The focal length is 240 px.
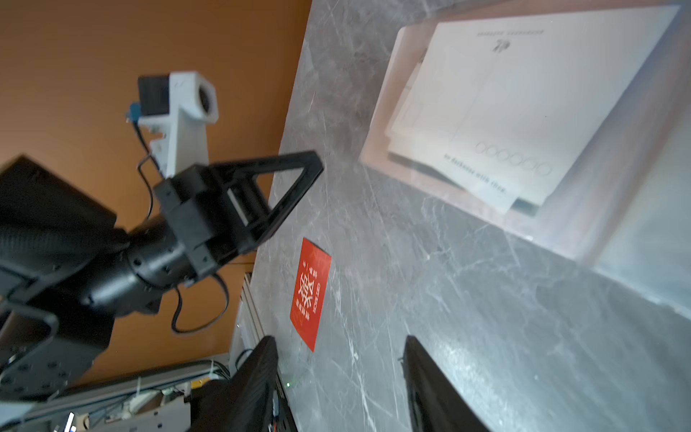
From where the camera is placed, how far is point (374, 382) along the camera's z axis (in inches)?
10.42

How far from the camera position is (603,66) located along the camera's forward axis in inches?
5.10

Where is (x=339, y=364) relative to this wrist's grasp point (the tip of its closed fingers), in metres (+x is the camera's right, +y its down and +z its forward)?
(0.001, 0.136, 0.220)

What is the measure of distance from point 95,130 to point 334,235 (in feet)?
1.476

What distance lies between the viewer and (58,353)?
0.164 metres

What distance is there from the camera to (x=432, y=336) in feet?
0.706

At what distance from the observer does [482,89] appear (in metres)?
0.180

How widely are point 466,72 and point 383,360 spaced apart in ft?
0.870

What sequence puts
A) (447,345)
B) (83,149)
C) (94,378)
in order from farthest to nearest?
(94,378) > (83,149) > (447,345)

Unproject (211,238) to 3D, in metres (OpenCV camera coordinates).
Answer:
(-0.081, 0.016, 0.155)

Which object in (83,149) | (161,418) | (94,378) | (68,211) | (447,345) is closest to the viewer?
(68,211)

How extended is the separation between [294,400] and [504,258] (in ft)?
1.300

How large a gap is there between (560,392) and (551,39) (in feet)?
0.660

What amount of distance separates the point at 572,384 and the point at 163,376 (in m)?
0.857

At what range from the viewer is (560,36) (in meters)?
0.146

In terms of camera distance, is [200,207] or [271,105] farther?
[271,105]

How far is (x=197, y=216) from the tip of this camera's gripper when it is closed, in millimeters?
116

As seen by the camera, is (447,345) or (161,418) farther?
(161,418)

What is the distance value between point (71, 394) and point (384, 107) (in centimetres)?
87.6

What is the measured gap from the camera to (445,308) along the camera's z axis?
0.680 feet

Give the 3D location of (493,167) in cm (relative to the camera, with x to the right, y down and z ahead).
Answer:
(10.7, -2.8, 16.7)

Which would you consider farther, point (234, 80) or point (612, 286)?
point (234, 80)

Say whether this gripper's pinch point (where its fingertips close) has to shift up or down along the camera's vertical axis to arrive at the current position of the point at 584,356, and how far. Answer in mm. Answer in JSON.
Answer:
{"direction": "down", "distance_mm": 28}

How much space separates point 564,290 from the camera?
148 millimetres

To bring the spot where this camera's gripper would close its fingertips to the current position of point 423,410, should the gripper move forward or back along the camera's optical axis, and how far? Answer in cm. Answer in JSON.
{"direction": "back", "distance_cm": 1.8}

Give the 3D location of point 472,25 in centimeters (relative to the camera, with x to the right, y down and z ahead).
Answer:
(10.7, -13.8, 19.3)

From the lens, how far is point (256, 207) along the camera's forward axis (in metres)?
0.183
